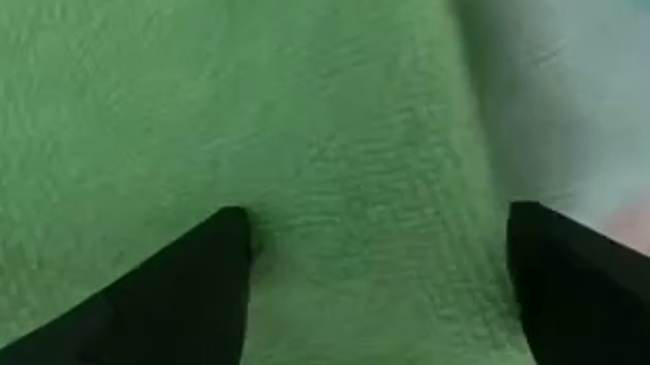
From the look of it, the point at (184,259) is 8.4cm from the camera.
The straight-line distance between the point at (411,345) and the point at (513,180) is 4.1cm.
Comparing the point at (411,345) with the point at (513,180), the object at greater depth is the point at (513,180).
